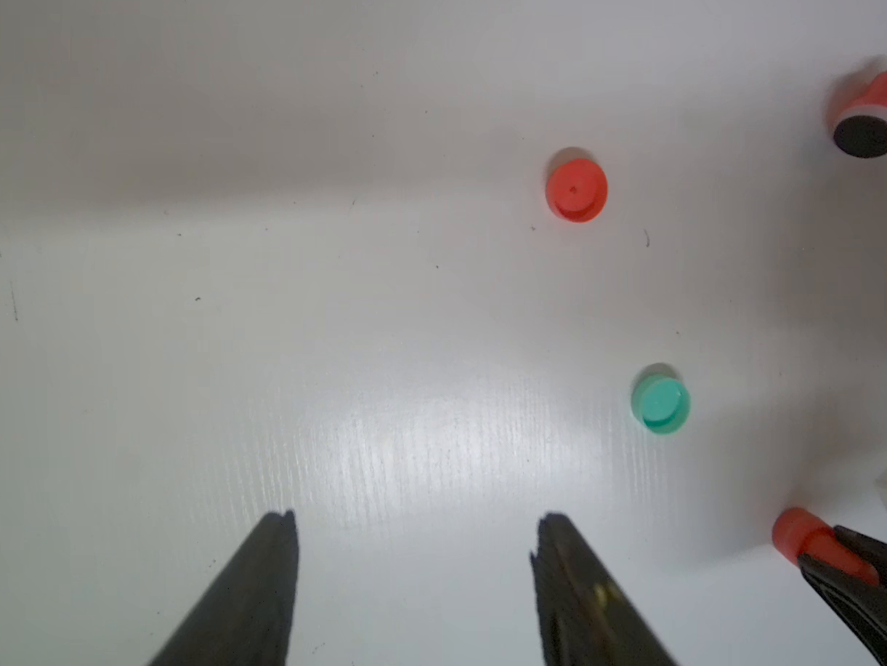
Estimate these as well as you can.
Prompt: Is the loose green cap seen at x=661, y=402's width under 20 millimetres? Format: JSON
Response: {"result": false}

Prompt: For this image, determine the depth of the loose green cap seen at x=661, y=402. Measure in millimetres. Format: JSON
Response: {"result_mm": 237}

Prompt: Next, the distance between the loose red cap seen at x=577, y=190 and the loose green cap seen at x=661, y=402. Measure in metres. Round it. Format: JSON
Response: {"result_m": 0.11}

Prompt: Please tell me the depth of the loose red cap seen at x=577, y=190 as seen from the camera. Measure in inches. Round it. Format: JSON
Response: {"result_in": 9}

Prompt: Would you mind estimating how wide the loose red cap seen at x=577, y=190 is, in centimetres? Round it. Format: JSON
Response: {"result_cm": 3}

